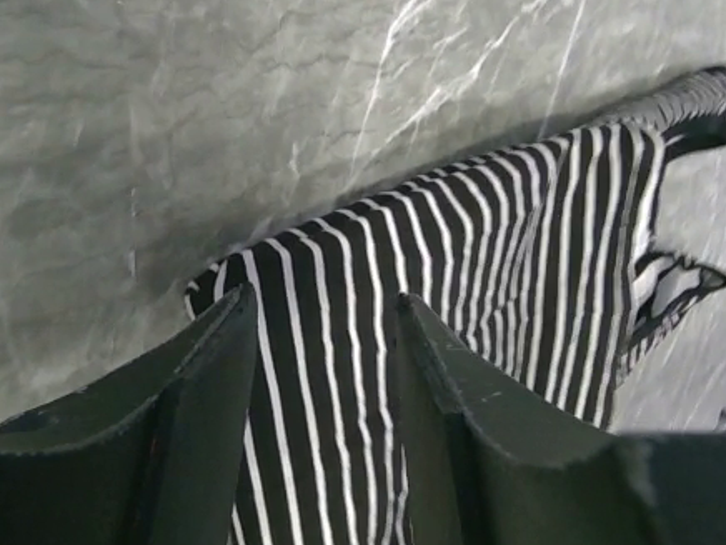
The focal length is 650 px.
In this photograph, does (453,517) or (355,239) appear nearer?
(453,517)

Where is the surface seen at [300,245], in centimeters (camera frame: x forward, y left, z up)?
(20.4, 2.0, 0.8)

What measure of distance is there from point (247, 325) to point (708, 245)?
45.6 cm

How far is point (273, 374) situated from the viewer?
209 millimetres

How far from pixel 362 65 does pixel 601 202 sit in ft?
0.55

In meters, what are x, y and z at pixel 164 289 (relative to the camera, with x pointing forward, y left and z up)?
(0.182, 0.056, -0.005)

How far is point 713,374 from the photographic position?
23.88 inches

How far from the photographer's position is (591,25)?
291 mm

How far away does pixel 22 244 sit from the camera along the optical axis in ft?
0.50

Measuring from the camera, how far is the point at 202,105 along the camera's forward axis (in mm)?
172

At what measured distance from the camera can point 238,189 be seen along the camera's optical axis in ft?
0.62

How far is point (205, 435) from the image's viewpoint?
10.2 centimetres

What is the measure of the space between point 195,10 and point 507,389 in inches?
4.91

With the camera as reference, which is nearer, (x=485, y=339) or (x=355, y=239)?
(x=355, y=239)

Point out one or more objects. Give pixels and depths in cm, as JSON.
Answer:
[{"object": "marbled table", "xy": [70, 74], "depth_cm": 14.6}]

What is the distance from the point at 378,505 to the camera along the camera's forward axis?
0.888ft

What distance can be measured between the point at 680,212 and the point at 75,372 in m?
0.39
